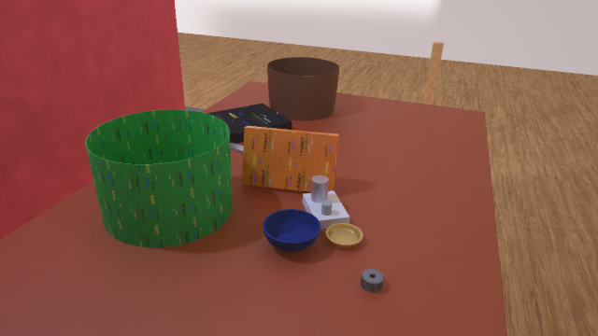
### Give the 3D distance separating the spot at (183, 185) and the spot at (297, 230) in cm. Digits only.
19.1

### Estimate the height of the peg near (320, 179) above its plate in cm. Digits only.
3.8

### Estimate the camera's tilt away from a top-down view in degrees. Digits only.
62

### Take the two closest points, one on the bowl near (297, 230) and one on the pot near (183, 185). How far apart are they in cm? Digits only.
7.6

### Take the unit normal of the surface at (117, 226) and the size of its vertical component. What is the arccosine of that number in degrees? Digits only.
89

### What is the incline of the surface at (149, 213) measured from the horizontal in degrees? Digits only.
90

